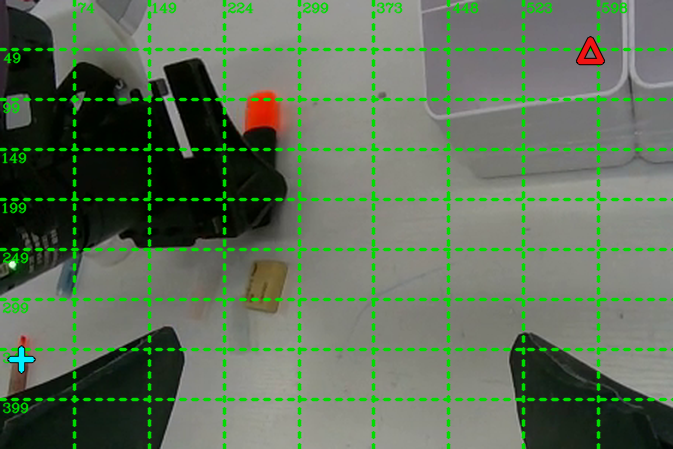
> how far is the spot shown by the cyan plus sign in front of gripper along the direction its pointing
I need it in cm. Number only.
17.3
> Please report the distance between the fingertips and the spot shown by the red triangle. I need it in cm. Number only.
22.4
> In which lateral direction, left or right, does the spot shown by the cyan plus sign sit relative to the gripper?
left
